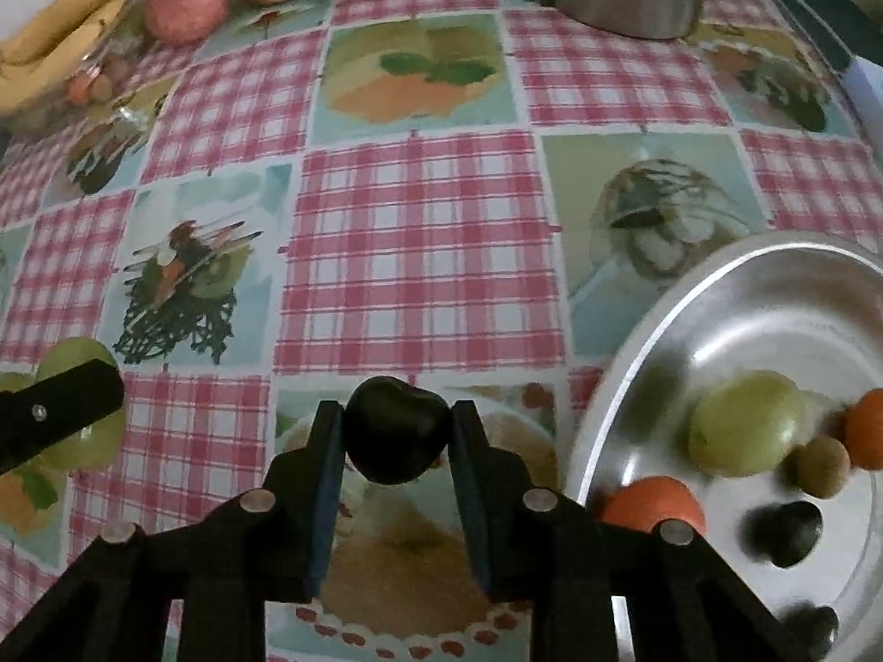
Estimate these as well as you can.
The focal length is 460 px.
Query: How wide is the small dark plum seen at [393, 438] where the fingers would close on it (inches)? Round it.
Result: 1 in.
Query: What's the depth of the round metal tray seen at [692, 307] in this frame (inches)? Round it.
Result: 6 in.
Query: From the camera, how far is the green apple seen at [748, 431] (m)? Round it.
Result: 0.12 m.
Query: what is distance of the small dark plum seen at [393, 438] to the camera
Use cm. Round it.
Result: 11 cm.
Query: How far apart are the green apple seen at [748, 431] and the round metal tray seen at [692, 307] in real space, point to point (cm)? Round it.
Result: 5 cm.
